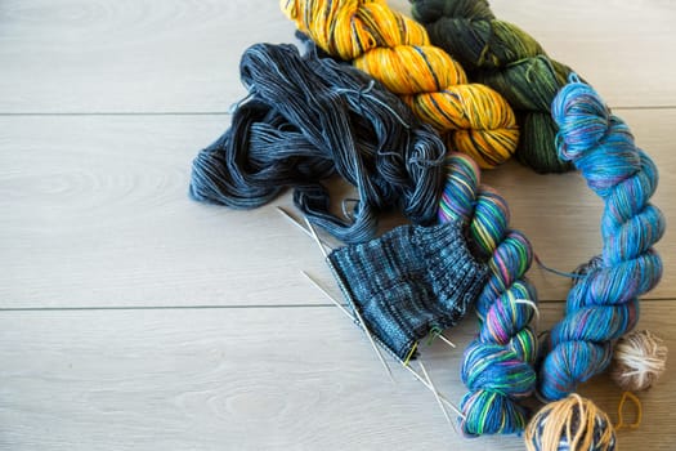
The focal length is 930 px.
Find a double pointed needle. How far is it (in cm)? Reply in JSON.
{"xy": [352, 302], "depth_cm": 82.1}
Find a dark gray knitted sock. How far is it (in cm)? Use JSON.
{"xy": [410, 282], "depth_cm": 82.1}
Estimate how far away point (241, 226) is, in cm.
87.2
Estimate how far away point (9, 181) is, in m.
0.888
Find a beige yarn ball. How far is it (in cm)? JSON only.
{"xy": [638, 361], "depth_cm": 77.6}
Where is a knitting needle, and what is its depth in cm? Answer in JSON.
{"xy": [328, 246], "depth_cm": 86.4}
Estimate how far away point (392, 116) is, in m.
0.835
